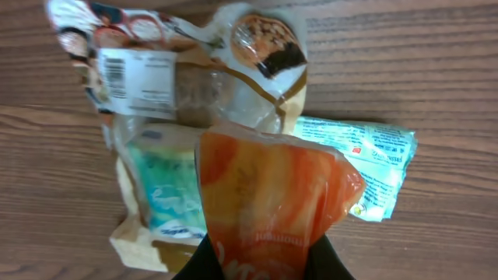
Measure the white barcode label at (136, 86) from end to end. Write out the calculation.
Actual span ~ 3.8 cm
Edge pixels: (136, 114), (138, 50)
Span in the image = sqrt((138 - 136)**2 + (114 - 50)**2) = 64 px
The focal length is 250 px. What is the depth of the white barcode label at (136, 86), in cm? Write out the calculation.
Distance from the camera = focal length * actual span / span in the image = 250 * 3.8 / 64 = 14.8 cm
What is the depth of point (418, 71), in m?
0.18
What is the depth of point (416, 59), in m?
0.17
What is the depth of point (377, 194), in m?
0.17
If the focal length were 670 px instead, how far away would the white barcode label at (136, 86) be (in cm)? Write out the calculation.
Distance from the camera = focal length * actual span / span in the image = 670 * 3.8 / 64 = 39.8 cm
